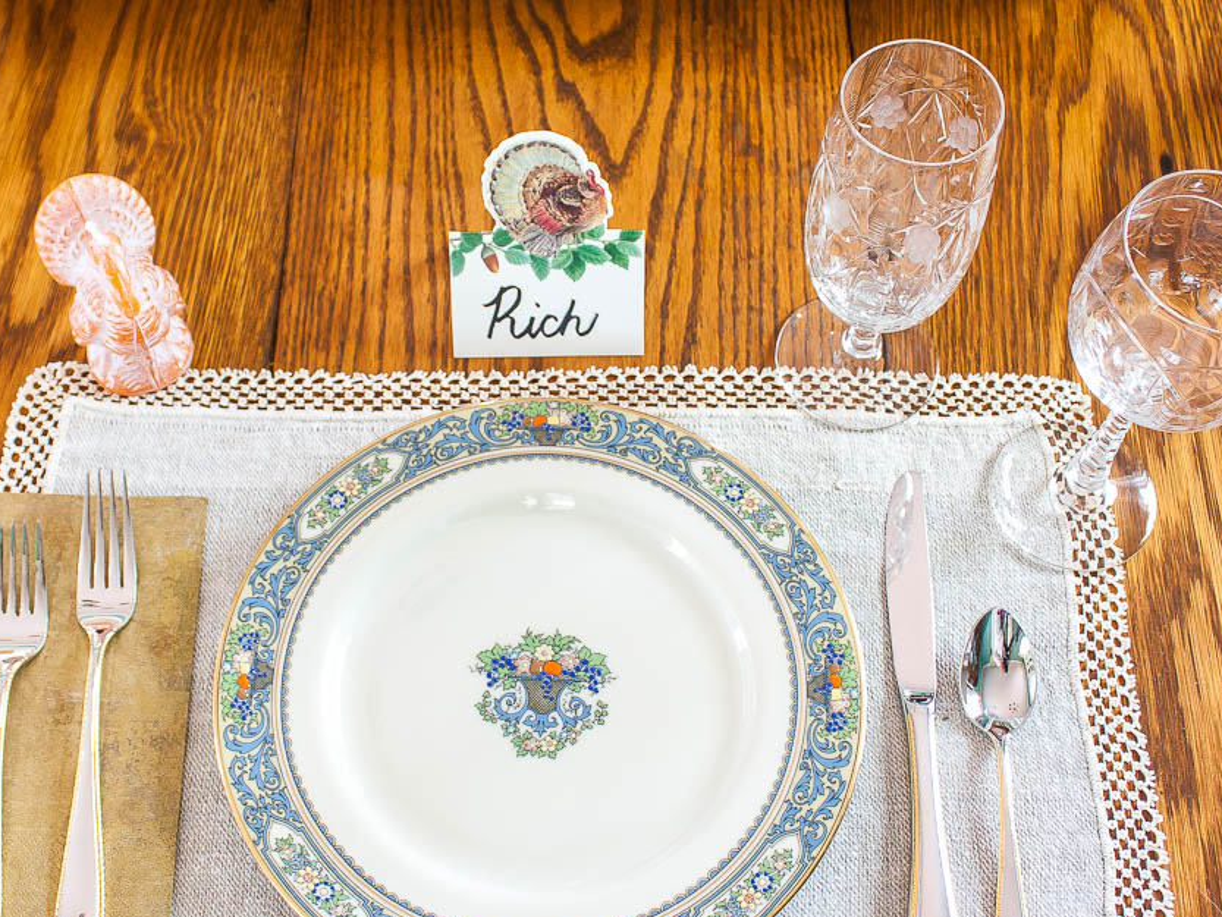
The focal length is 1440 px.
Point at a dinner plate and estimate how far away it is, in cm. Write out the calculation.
Position in the image: (539, 703)
Edge pixels: (217, 721), (860, 685)
Apparent span = √((860 - 217)² + (721 - 685)²) = 644 px
Physical span ≈ 26.9 cm
Distance from the camera = focal length × physical span / apparent span = 1440 × 26.9 / 644 = 60.1 cm
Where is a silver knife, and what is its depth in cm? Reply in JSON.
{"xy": [920, 726], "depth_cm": 61.1}
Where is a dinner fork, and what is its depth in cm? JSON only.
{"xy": [103, 627], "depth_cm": 62.5}
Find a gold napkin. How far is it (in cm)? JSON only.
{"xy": [56, 729], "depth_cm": 61.2}
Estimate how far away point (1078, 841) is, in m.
0.611
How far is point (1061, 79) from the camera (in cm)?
75.7
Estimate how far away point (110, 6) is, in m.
0.764
